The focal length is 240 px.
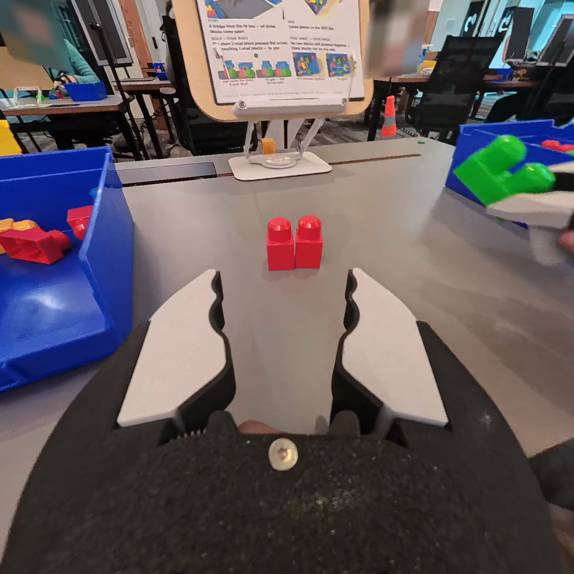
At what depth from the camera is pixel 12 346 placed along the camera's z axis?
0.528 ft

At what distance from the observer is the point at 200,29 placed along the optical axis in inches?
15.00

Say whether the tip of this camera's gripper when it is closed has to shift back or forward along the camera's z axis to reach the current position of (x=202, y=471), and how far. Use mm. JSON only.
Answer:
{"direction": "back", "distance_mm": 97}

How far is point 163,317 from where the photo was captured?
9.0 cm

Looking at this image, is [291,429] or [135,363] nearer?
[135,363]

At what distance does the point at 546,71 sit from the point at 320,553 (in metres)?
3.96

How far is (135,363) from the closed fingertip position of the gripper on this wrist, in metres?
0.09

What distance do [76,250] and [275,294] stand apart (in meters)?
0.28

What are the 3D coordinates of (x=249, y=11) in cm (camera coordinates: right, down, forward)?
(-6.1, -44.7, 39.1)

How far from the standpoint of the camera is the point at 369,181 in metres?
0.51

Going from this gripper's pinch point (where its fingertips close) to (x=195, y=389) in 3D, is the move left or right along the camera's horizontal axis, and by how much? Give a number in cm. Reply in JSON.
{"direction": "left", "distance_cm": 2.4}

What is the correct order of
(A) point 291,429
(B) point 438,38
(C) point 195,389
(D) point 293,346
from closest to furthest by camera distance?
(C) point 195,389, (A) point 291,429, (D) point 293,346, (B) point 438,38

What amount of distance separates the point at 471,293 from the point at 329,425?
0.22m

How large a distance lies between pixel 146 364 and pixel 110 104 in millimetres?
2447

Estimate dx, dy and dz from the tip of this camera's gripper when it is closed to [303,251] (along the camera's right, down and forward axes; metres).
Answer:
(0.021, -0.033, 0.140)

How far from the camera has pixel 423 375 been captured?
69 millimetres

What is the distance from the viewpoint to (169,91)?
1.69 meters

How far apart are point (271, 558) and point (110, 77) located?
3.81 meters

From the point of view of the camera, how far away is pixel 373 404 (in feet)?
0.21

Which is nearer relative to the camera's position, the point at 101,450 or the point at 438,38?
the point at 101,450

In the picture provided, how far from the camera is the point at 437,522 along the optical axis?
0.133 feet

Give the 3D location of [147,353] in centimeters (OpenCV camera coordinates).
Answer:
(-4.4, 2.1, 7.6)

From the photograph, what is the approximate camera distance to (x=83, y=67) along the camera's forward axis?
198.6 cm

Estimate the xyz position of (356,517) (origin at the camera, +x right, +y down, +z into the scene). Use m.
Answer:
(0.012, 0.039, 0.041)

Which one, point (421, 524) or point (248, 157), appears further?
point (248, 157)

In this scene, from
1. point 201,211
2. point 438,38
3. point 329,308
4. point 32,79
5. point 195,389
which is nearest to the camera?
point 195,389

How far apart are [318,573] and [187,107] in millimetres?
1915
